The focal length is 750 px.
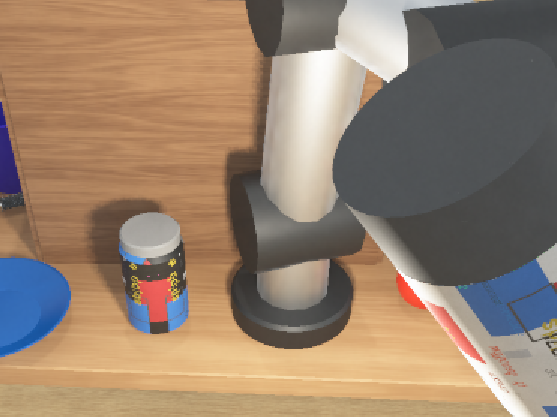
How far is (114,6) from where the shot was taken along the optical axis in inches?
28.73

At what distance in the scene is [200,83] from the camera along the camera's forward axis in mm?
779

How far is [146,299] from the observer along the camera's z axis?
0.789m

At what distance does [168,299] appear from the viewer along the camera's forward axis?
79.6cm

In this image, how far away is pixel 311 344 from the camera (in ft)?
2.649

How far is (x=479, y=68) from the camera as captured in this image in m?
0.277

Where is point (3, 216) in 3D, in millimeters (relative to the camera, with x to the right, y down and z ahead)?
(-358, 11, 993)

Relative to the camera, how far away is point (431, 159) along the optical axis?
258mm

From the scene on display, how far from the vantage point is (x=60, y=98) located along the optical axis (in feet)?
2.582

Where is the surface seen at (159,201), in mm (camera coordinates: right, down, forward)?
(-136, -7, 867)

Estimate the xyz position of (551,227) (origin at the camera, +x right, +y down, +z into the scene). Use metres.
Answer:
(0.092, 0.006, 0.251)

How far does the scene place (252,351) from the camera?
2.658ft
